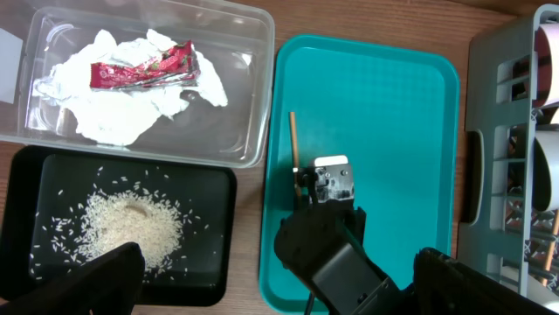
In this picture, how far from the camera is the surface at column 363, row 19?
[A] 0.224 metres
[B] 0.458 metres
B
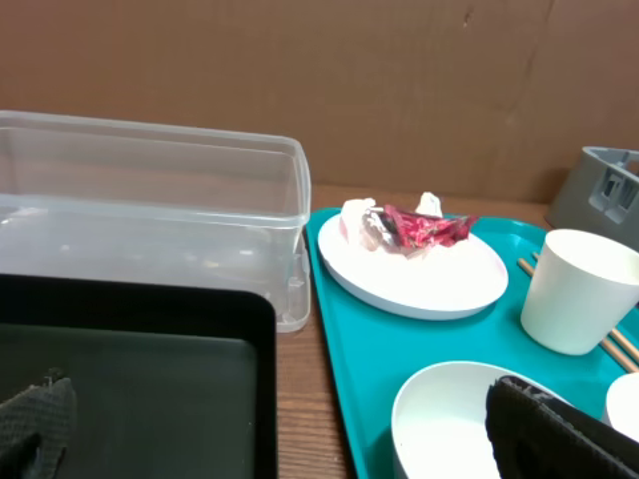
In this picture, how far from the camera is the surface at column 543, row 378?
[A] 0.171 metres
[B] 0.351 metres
B
